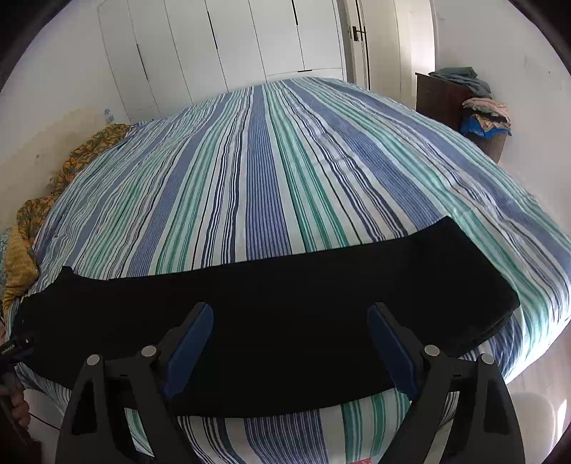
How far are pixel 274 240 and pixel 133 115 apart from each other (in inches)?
99.78

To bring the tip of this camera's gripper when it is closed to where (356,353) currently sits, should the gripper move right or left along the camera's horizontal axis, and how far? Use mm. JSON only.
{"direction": "right", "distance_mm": 52}

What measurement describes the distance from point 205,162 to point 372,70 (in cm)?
251.6

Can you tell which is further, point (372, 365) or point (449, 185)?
point (449, 185)

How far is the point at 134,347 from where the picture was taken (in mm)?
173

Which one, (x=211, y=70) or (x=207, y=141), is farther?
(x=211, y=70)

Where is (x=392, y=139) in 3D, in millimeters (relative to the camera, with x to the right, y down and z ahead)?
(222, -227, 398)

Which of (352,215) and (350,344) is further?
(352,215)

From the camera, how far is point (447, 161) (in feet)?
1.063

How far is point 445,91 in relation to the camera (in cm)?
97.7

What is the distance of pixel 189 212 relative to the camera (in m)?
0.356

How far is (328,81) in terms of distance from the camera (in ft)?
3.315

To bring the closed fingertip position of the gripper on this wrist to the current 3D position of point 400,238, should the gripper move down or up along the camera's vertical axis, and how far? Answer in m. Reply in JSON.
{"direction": "up", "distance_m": 0.043}

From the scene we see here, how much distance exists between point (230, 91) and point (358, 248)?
2.261 metres

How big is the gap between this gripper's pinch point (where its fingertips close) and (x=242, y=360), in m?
0.080

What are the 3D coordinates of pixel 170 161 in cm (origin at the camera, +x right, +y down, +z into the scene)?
(-34.9, -24.0, 54.1)

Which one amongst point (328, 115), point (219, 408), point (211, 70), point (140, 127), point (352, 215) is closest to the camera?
point (219, 408)

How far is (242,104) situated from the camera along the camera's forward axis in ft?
2.813

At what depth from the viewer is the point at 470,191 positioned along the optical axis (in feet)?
0.856

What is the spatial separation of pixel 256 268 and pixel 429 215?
0.231 m

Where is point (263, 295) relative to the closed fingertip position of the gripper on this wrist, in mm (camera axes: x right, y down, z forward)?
(-26, 12, 72)

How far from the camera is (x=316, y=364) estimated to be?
0.152 metres

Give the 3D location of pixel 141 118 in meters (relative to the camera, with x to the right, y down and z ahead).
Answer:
(-1.598, -1.349, 1.664)

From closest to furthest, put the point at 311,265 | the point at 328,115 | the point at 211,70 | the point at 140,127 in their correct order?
the point at 311,265 → the point at 328,115 → the point at 140,127 → the point at 211,70

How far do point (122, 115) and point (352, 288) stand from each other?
8.543 feet

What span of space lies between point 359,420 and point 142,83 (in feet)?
8.757

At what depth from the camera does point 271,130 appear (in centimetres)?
52.8
